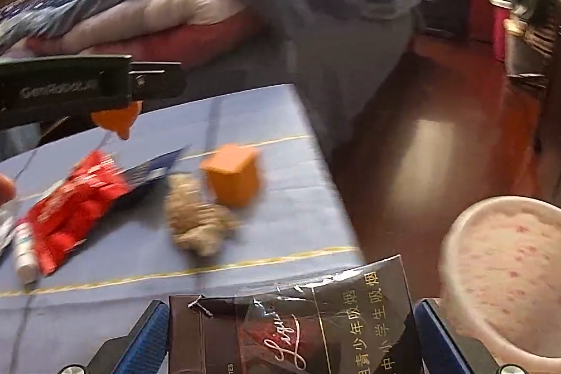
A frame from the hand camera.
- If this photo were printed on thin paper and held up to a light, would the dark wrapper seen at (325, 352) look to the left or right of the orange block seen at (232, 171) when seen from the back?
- left
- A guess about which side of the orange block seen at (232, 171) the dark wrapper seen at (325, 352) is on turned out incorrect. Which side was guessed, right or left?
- left
